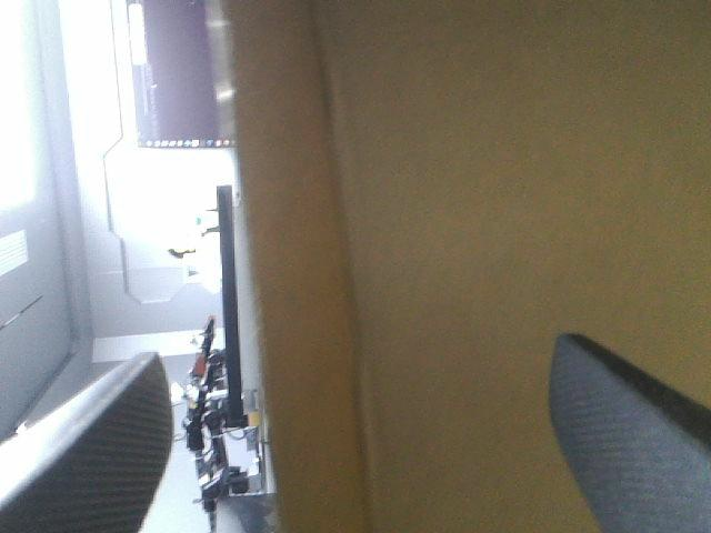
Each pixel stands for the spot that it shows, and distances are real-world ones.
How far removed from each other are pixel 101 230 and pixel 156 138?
2.746 feet

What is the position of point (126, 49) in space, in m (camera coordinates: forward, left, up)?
(4.131, 1.676, 1.417)

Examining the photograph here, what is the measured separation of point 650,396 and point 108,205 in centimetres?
455.3

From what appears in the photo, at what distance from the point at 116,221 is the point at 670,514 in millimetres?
4563

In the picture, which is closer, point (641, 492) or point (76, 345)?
point (641, 492)

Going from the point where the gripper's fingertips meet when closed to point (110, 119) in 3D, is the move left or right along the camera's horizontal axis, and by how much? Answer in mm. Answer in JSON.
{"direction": "left", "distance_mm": 1807}

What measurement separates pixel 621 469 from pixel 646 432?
1.2 cm

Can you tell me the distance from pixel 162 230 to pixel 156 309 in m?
0.642

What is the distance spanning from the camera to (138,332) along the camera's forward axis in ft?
14.484

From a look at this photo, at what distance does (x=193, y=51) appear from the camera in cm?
438.0

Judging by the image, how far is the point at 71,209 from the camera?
419.0 cm

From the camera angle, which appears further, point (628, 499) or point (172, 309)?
point (172, 309)

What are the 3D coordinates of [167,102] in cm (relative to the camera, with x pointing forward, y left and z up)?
(438.0, 145.8, 108.4)

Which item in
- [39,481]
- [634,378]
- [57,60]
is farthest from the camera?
[57,60]

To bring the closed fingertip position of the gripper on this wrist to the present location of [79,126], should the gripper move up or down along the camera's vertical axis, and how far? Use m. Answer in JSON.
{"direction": "up", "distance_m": 0.871}

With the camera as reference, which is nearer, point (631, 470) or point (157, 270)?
point (631, 470)

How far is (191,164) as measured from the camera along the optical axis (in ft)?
14.222

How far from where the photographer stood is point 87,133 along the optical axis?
4.130 m

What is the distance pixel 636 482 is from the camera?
8.8 centimetres

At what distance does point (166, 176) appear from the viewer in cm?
429.0

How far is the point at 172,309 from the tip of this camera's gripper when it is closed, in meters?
4.583

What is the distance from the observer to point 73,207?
13.755 ft

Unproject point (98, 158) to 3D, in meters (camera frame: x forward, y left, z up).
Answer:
(4.179, 1.908, 0.612)

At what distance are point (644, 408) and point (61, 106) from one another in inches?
182.47

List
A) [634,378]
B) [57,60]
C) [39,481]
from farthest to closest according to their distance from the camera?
1. [57,60]
2. [634,378]
3. [39,481]

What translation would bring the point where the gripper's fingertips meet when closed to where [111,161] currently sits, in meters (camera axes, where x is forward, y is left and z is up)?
(4.062, 1.812, 0.620)

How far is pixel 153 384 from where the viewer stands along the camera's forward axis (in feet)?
0.363
